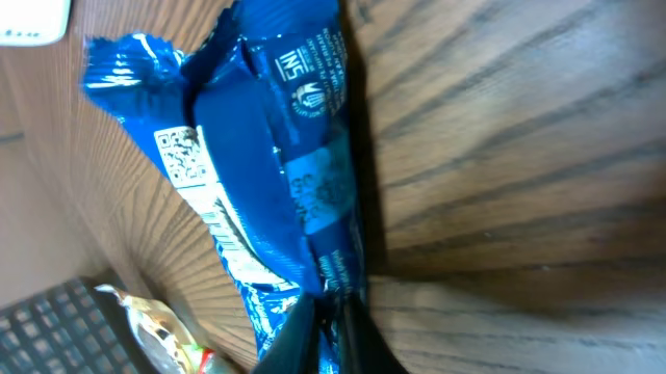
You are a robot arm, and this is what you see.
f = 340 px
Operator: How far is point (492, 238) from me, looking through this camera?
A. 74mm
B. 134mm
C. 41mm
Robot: A
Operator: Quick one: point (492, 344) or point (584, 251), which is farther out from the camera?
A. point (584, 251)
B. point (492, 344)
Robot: B
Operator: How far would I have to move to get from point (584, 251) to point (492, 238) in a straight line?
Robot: 16mm
